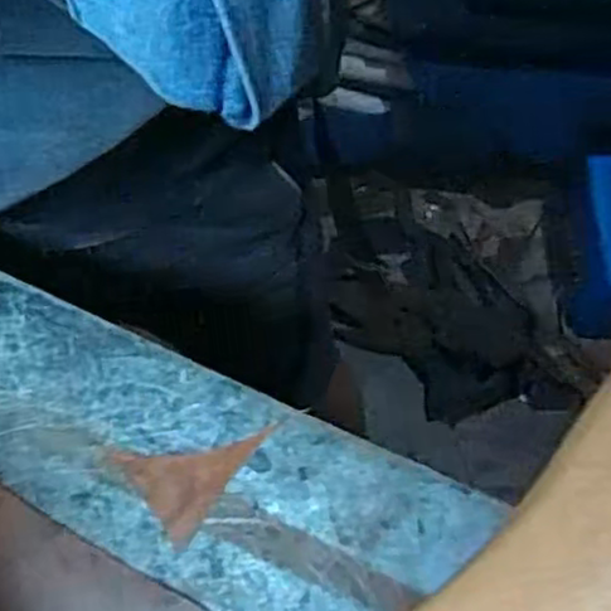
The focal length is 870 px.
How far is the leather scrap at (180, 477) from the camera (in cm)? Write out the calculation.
Edge pixels: (104, 457), (275, 429)
Actual size ~ 7.2 cm
Size in pixels = sqrt((275 - 104)**2 + (457 - 429)**2) = 173 px
Depth = focal length * actual size / size in pixels = 870 * 7.2 / 173 = 36.2 cm
